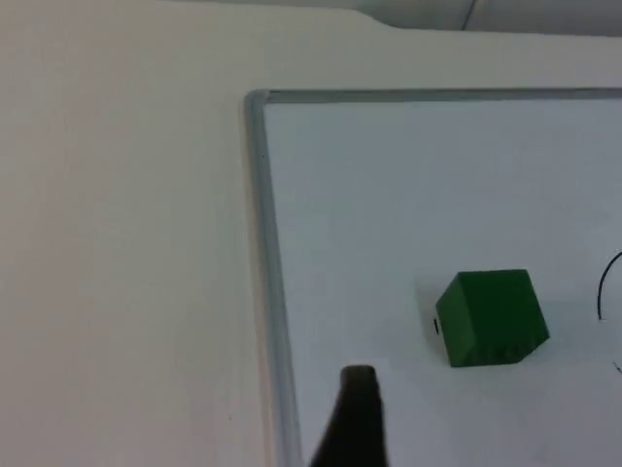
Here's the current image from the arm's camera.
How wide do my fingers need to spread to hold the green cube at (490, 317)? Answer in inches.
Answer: 2.9 in
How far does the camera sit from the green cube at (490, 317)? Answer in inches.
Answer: 14.8 in
